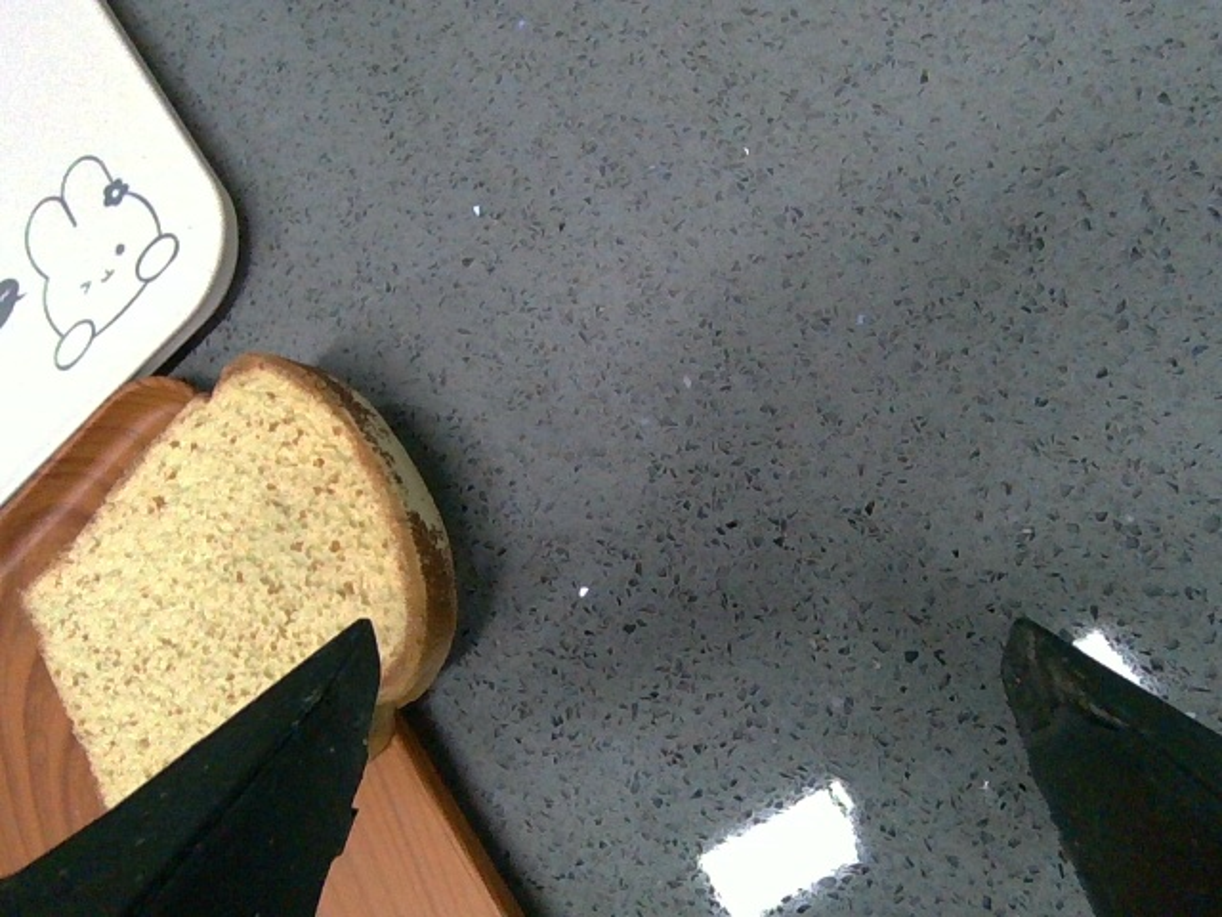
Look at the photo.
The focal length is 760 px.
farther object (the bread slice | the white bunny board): The white bunny board
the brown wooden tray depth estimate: 20.5 centimeters
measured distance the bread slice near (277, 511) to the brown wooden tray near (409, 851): 9.8 centimeters
